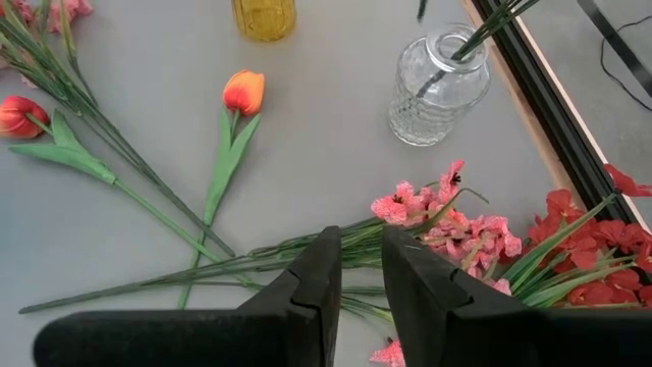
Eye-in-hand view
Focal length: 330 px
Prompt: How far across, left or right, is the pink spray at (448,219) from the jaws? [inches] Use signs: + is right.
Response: +3.4

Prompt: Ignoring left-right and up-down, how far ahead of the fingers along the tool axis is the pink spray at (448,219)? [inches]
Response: 5.8

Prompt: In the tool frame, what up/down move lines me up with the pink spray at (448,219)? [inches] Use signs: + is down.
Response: +2.6

